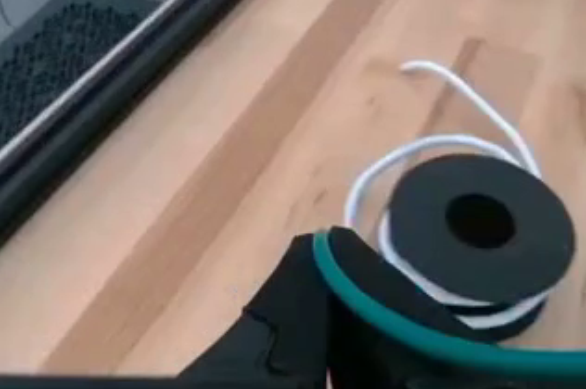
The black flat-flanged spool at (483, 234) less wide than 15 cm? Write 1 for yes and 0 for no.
1
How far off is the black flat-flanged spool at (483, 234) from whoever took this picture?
Roughly 23.1 cm.
